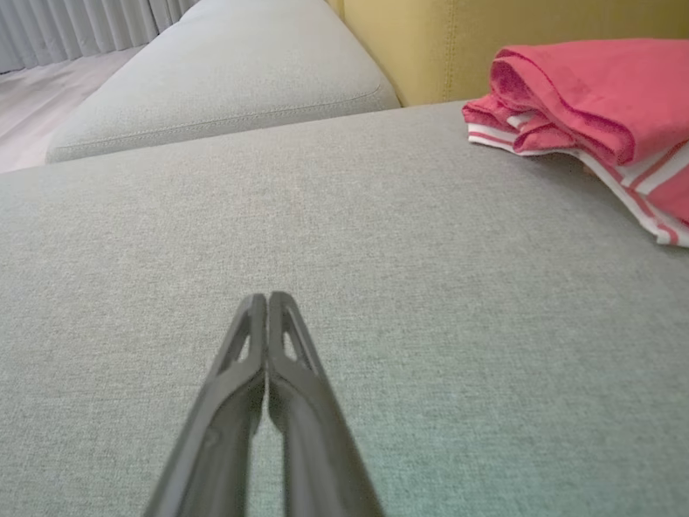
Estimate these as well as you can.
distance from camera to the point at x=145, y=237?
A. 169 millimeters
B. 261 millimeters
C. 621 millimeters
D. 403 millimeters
B
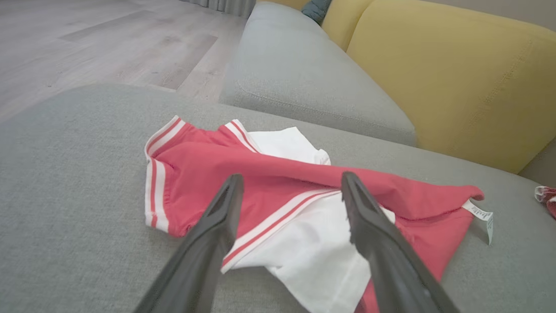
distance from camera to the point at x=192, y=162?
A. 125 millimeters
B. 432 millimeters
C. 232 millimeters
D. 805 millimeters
C
